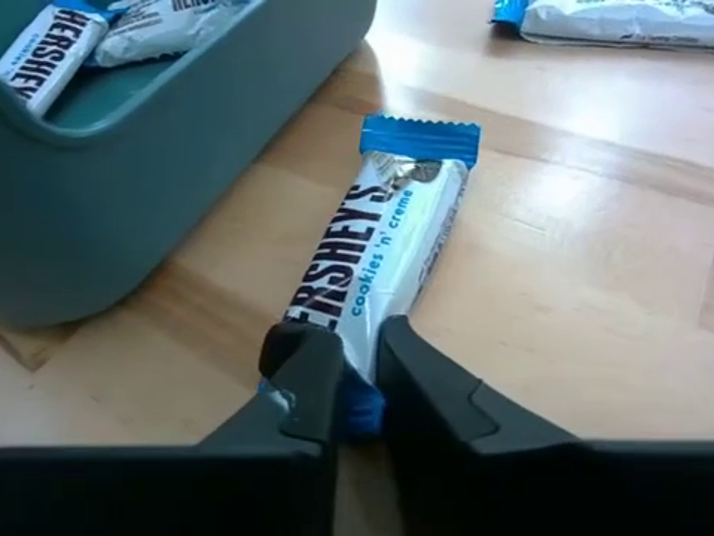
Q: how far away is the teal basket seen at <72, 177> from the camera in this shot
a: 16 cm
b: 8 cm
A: b
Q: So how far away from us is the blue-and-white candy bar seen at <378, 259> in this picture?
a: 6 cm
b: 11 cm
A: b
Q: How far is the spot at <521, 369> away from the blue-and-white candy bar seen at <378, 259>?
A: 4 cm
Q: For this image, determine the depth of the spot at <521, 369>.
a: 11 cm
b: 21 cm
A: a
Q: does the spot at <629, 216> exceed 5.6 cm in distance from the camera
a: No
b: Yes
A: b
